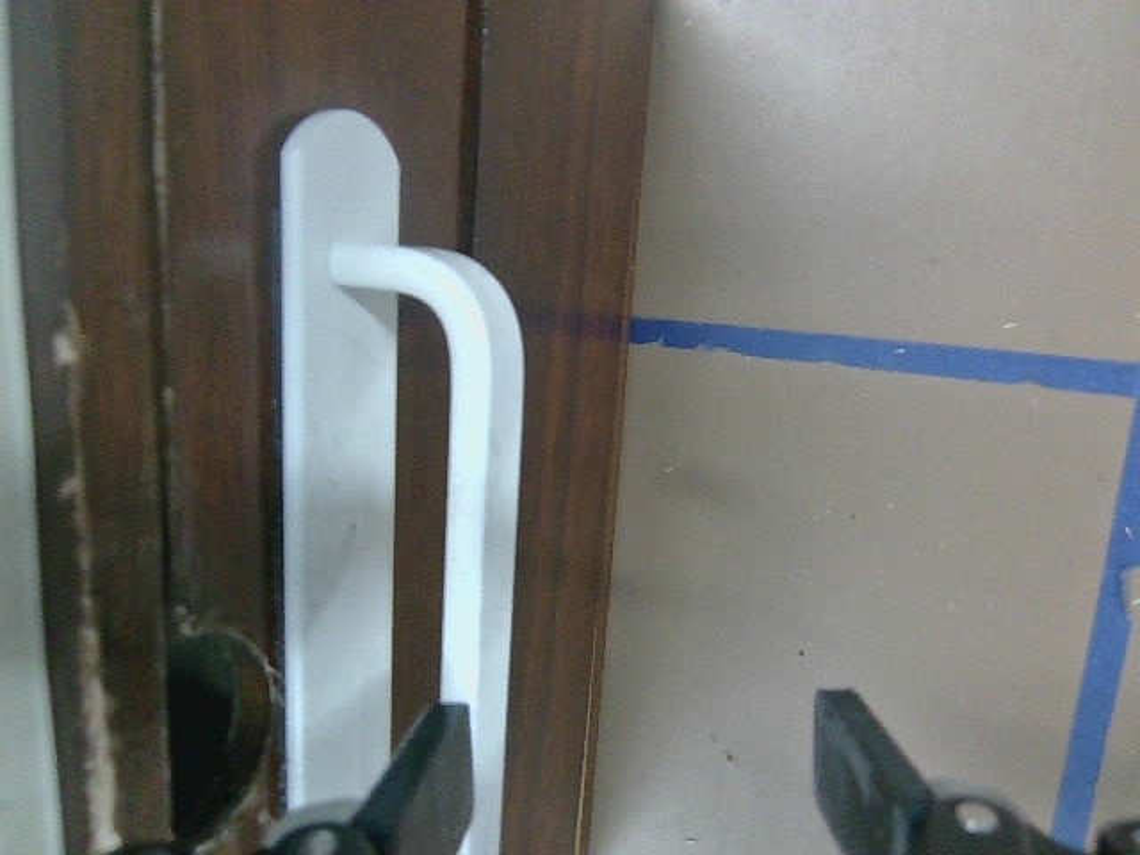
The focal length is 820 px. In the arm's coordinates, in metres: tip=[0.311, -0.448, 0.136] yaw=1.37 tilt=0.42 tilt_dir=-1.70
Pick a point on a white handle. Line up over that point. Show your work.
White handle: pixel (346, 266)
Going straight down, the gripper lands at: (769, 552)
Offset right in the picture ≈ -0.039 m
Offset up in the picture ≈ 0.089 m
Picture right, in the arm's axes = (cos(yaw), sin(yaw)) = (cos(1.37), sin(1.37)) = (0.199, 0.980)
Picture up, in the arm's axes = (-sin(yaw), cos(yaw)) = (-0.980, 0.199)
Move = offset right · picture right + offset up · picture up = -0.039 · (0.199, 0.980) + 0.089 · (-0.980, 0.199) = (-0.095, -0.021) m
New position = tip + move = (0.311, -0.448) + (-0.095, -0.021) = (0.216, -0.469) m
Distance to move = √((-0.095)² + (-0.021)²) = 0.097 m
Lined up already (within 0.02 m)? 0.097 ≥ 0.02, so no
